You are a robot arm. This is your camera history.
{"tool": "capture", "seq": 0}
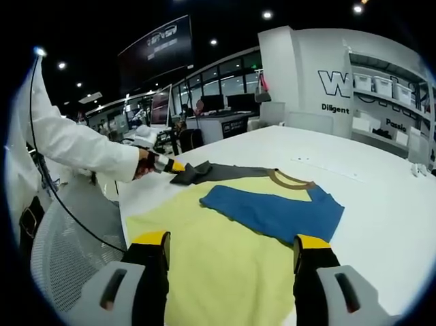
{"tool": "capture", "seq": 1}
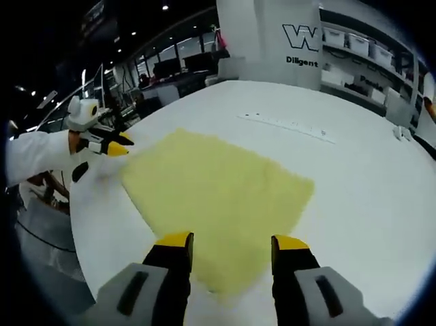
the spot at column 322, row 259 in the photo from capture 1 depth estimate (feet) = 0.4
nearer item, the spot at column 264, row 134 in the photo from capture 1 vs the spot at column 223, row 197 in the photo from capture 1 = spot at column 223, row 197 in the photo from capture 1
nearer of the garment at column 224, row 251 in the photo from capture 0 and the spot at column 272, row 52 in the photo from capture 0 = garment at column 224, row 251 in the photo from capture 0
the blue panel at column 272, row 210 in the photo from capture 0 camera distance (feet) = 0.9
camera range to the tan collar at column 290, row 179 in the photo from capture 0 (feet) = 1.2
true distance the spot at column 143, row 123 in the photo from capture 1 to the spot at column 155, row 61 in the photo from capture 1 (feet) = 16.4
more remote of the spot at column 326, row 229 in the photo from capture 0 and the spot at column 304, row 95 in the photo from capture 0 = spot at column 304, row 95 in the photo from capture 0
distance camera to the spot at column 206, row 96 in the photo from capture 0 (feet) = 9.1
